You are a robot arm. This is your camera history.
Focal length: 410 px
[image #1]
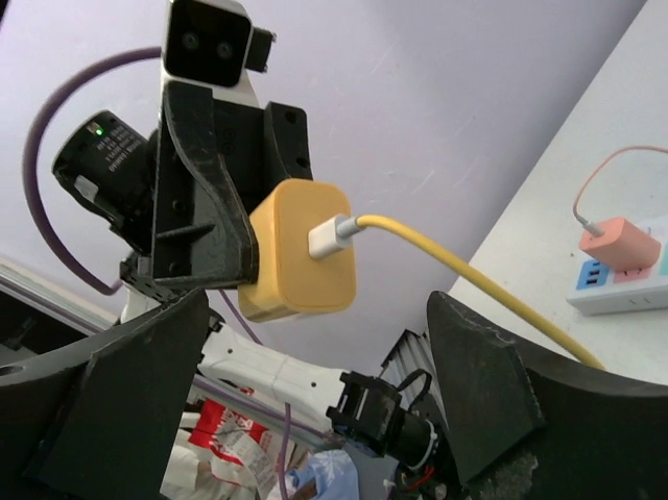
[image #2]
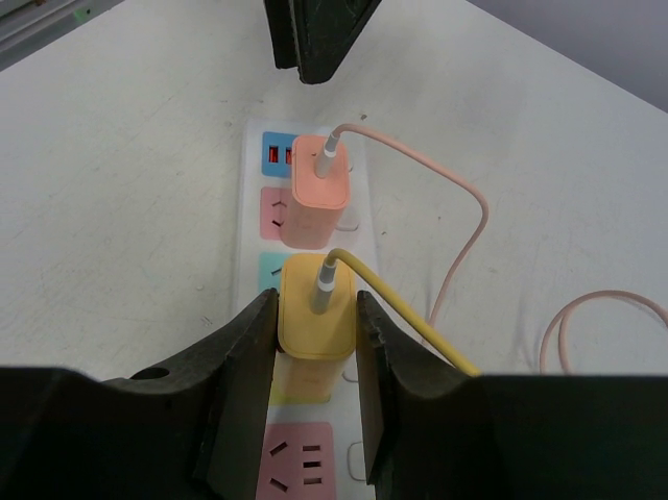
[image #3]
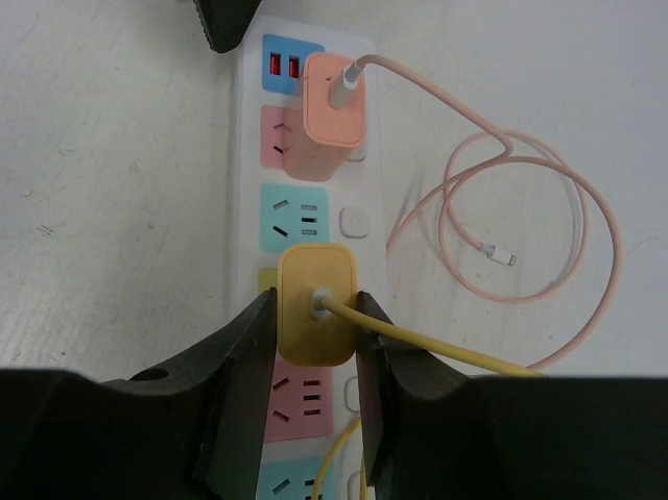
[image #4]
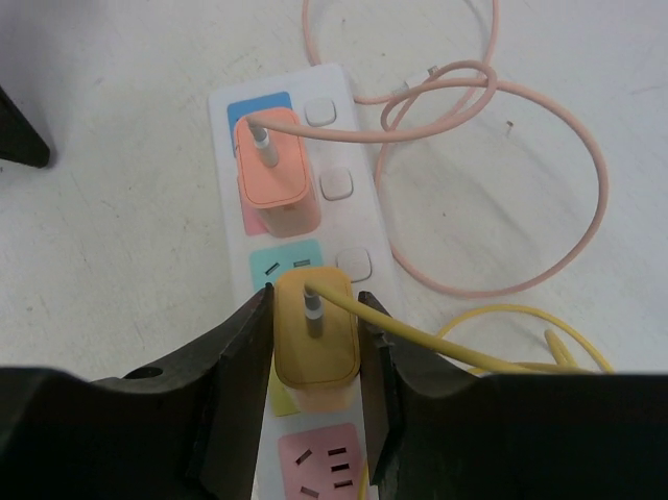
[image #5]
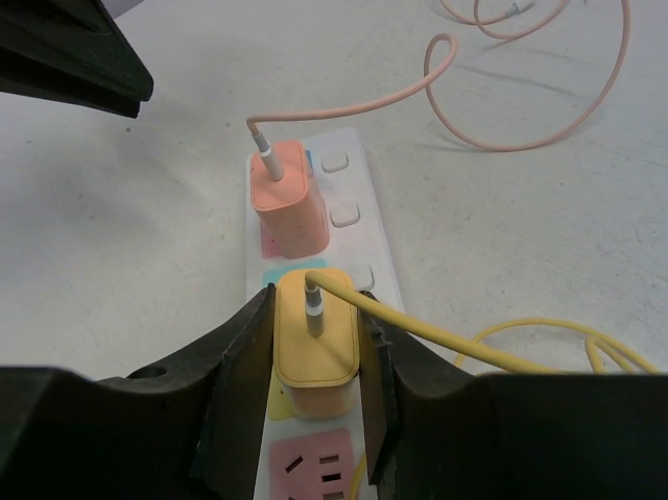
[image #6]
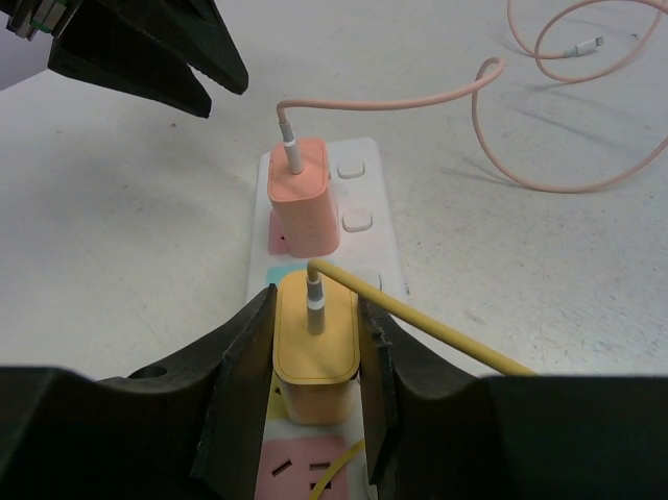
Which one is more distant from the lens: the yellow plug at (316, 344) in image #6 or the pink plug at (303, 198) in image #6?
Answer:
pink plug
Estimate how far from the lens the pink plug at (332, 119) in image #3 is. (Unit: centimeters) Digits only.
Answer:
16.7
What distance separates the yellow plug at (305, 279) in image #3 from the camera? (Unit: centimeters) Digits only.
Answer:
14.2
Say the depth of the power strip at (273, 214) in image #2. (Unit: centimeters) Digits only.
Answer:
22.6
